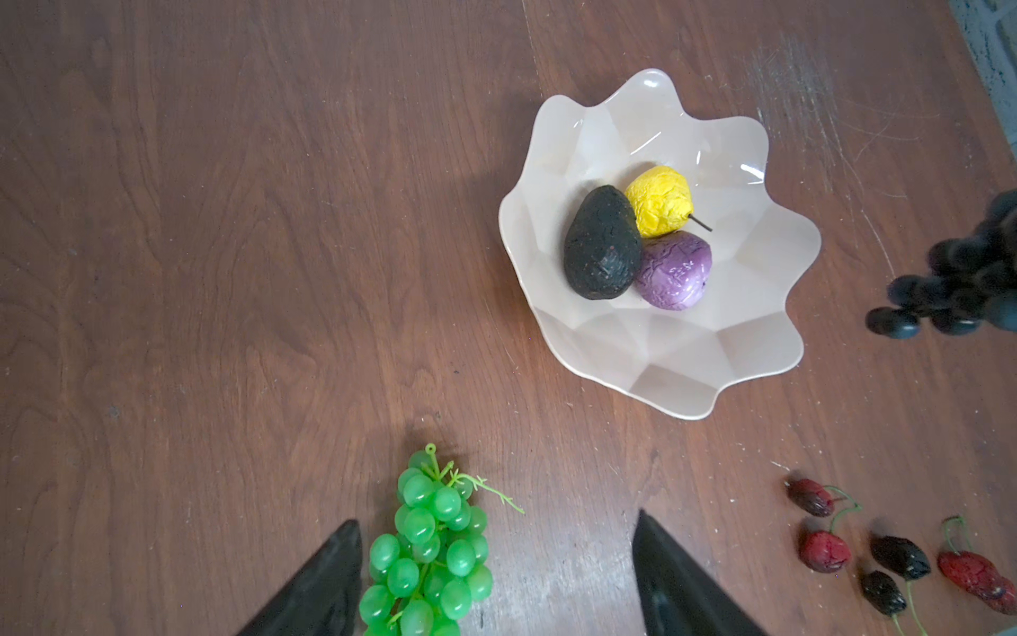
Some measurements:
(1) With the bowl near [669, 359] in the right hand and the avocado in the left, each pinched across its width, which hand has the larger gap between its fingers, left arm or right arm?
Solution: right arm
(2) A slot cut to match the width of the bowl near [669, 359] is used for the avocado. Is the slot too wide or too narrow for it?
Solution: too wide
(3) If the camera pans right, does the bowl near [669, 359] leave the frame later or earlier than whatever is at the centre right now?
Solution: later
